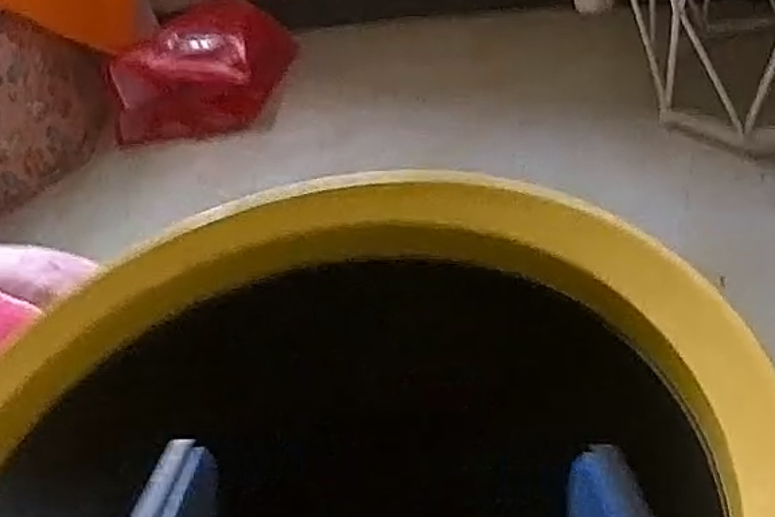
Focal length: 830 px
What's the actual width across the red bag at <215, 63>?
0.36 metres.

